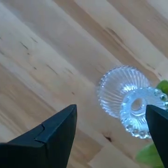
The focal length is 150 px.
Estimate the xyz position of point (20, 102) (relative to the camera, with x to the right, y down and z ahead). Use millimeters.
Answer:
(-82, 24, 205)

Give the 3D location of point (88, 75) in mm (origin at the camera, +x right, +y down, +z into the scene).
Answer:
(6, -11, 196)

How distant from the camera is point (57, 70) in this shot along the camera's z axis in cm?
19.7

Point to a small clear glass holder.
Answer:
[130,102]

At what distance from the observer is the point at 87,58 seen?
0.193m

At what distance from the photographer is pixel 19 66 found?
19.9cm

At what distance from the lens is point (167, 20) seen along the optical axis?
182 mm

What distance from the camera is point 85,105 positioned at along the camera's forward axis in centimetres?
20.1

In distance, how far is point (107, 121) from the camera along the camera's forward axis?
202 millimetres

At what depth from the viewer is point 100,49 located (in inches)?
7.52

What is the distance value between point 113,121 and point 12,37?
0.166 meters

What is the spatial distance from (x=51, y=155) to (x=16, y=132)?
0.170 m

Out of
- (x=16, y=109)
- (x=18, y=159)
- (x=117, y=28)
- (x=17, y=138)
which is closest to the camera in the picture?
(x=18, y=159)

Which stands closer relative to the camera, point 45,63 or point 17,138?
point 17,138

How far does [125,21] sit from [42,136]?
17.1 cm

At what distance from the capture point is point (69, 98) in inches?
7.93

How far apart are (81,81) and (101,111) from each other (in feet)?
0.155

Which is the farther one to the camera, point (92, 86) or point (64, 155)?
point (92, 86)
